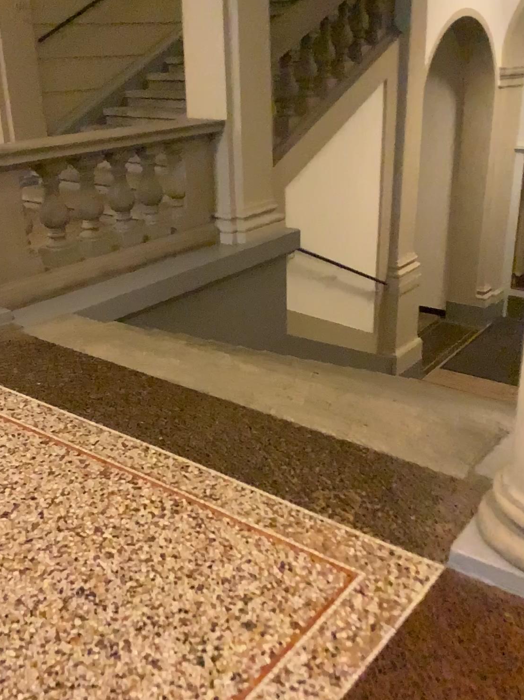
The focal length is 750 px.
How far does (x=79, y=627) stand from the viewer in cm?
194

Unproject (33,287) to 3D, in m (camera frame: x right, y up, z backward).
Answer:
(-1.34, 0.37, -4.33)

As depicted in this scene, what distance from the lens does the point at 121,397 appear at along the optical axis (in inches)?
126

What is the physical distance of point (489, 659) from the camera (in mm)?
1838

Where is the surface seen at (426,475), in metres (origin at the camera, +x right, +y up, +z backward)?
(0.56, -0.43, -2.59)

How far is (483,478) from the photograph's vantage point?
2548 mm

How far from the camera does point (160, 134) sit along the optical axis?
4756mm

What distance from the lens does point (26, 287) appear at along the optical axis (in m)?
4.30

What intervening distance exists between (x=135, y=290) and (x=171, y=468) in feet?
7.26

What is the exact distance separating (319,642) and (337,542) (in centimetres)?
40

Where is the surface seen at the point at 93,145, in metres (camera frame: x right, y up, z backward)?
(-1.01, 1.22, -4.42)

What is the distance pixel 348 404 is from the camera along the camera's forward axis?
3.09 meters

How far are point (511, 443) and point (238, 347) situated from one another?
240 cm

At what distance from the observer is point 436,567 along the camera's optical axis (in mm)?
2147

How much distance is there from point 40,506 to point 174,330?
217 centimetres

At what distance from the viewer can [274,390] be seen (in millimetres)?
3232

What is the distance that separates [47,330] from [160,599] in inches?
87.7

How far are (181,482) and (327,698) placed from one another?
39.2 inches
